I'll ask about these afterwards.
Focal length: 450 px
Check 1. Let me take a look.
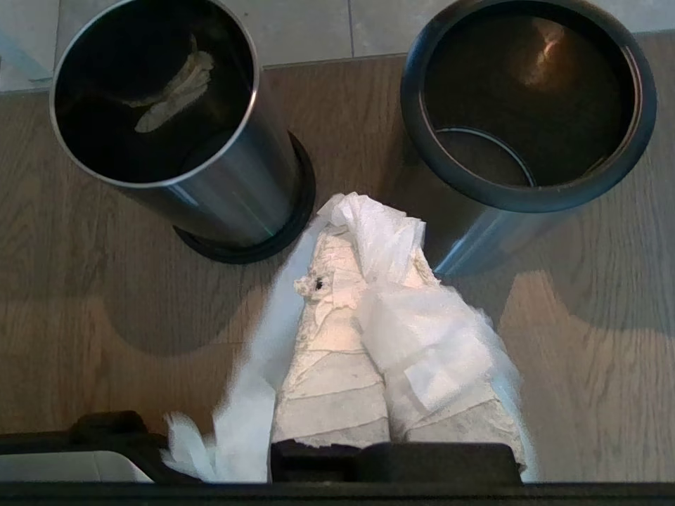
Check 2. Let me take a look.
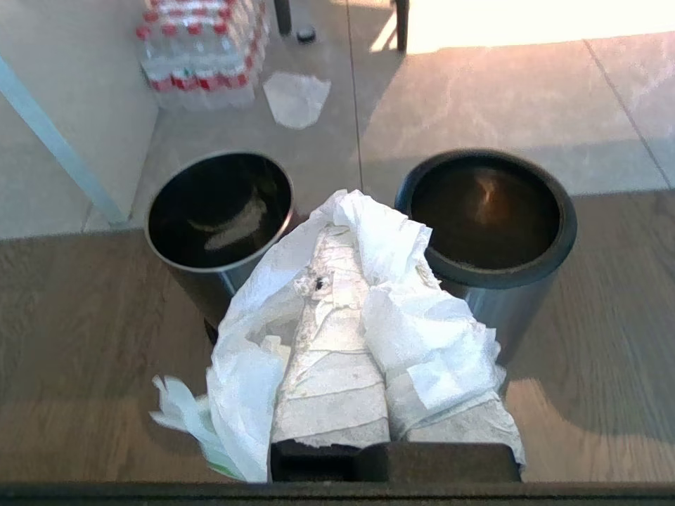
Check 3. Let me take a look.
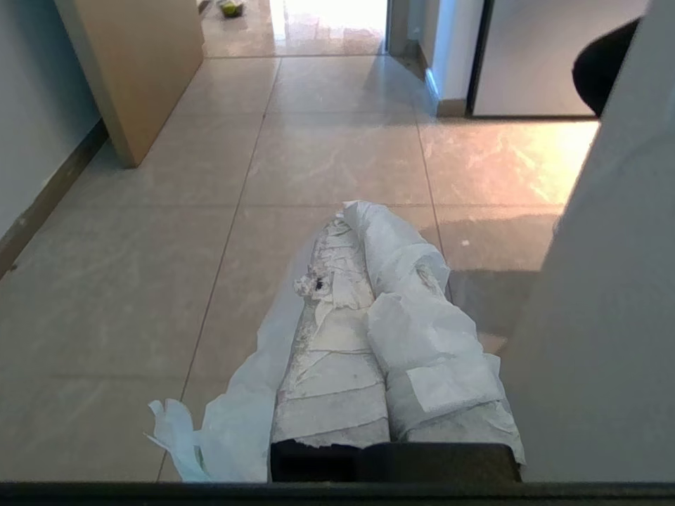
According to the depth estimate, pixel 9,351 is 40.9 in from the camera.
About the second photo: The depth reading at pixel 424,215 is 23.2 in.
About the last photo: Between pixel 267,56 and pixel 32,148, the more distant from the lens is pixel 267,56.
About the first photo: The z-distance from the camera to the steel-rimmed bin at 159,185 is 15.2 in.
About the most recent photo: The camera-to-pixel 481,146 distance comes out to 64.4 in.
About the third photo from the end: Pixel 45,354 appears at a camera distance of 26.1 in.
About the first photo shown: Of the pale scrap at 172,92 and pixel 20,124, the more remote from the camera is pixel 20,124.
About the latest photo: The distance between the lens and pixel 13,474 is 31.3 in.
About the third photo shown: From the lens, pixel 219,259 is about 49.0 in away.
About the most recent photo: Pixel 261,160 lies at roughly 63.2 in from the camera.
